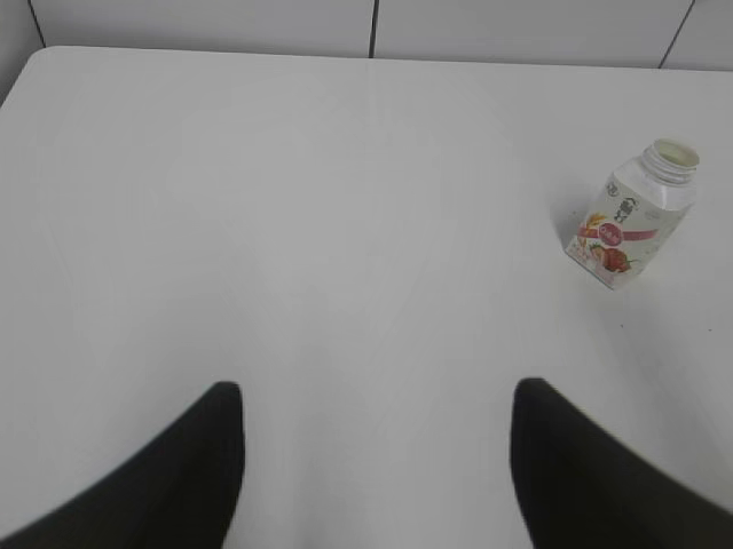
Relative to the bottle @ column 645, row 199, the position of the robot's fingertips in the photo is lower.
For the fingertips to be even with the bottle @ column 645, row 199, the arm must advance 11 in.
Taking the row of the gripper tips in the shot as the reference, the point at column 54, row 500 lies below it.
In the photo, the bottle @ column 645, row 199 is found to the right of the gripper.
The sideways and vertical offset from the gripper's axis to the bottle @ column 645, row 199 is 7 in to the right and 1 in down.
